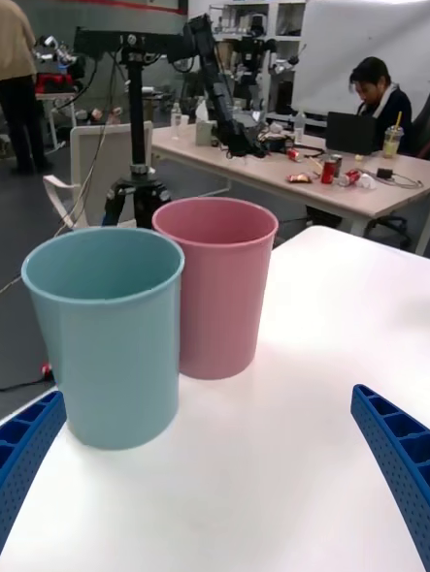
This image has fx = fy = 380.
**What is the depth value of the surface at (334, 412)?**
The surface at (334, 412) sits about 512mm away.

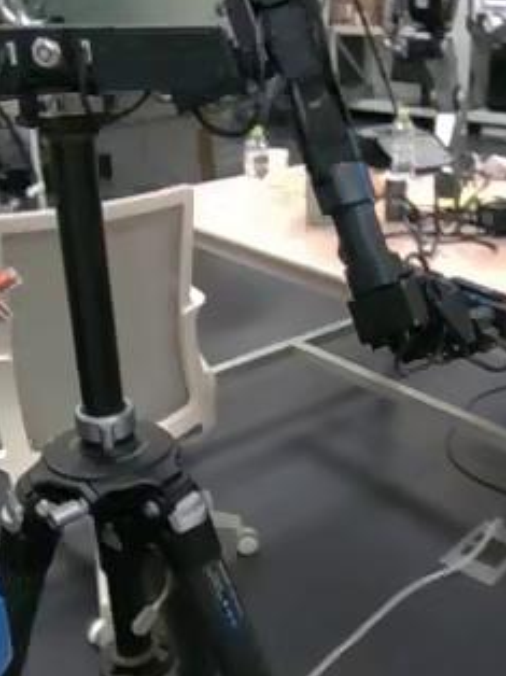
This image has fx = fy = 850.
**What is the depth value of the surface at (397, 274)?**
The surface at (397, 274) sits about 567mm away.

